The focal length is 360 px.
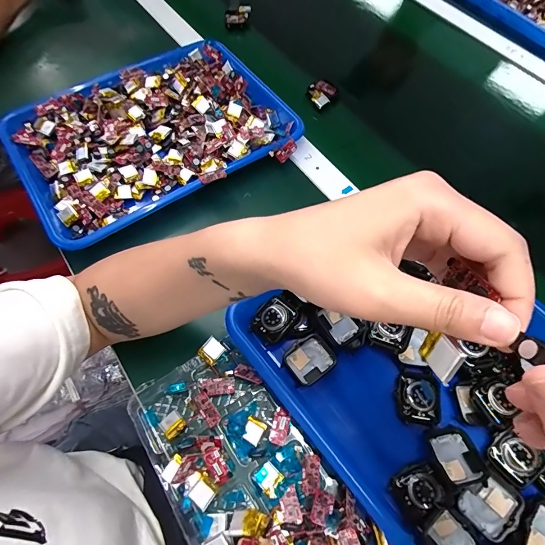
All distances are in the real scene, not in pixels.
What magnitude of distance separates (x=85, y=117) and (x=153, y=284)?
368 millimetres

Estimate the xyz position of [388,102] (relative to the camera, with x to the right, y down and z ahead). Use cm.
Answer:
(46.7, -68.3, 145.0)

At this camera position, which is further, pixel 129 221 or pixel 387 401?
pixel 129 221

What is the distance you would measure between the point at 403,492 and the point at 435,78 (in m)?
1.50

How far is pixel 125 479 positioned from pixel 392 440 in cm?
28.9

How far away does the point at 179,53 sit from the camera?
1.730 feet

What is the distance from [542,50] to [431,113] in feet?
2.96

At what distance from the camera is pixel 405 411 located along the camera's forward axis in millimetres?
304

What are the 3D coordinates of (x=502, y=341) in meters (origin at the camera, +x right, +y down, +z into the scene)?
(0.088, 0.026, 0.137)

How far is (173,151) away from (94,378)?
62.5cm

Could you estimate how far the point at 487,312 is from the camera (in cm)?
13.7

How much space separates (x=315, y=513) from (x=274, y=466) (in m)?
0.05

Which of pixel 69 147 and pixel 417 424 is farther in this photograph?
pixel 69 147

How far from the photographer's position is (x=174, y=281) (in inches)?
8.65

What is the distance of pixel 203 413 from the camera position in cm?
31.0

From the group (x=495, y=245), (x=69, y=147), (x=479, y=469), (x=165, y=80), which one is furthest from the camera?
(x=165, y=80)

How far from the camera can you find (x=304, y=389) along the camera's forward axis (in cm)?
31.3

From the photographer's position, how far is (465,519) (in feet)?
0.87

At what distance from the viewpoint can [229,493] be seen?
29.2cm

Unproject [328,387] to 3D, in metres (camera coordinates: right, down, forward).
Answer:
(0.049, 0.101, 0.314)

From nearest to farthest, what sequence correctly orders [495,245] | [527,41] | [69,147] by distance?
[495,245]
[69,147]
[527,41]

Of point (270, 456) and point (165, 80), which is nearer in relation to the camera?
point (270, 456)

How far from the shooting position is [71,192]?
16.41 inches
